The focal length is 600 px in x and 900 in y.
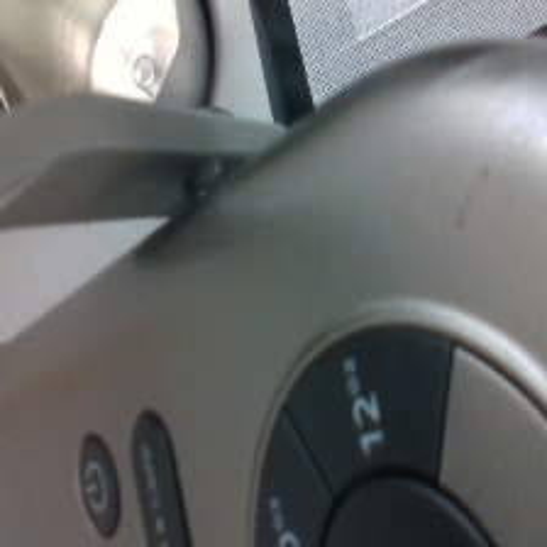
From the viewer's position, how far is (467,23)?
0.431 m

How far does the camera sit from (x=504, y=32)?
1.403ft

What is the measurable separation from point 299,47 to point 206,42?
144 millimetres

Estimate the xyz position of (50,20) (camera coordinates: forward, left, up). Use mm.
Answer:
(365, 140, 102)

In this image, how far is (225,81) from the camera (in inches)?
12.46

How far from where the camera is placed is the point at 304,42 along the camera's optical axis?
0.447m

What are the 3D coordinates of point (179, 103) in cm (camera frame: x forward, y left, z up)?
(29.5, 5.0, 5.6)

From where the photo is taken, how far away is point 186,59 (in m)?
0.293

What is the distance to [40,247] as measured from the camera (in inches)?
16.57

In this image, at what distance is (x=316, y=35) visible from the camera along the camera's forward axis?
0.446 m

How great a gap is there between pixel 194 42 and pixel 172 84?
28mm

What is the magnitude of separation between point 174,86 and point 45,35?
0.128 meters

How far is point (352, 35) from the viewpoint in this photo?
1.451ft

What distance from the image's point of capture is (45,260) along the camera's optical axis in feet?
1.376

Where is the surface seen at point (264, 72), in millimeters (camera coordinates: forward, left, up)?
(328, 10, 74)

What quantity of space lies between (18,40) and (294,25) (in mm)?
189

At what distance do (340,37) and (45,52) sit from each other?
20.3cm
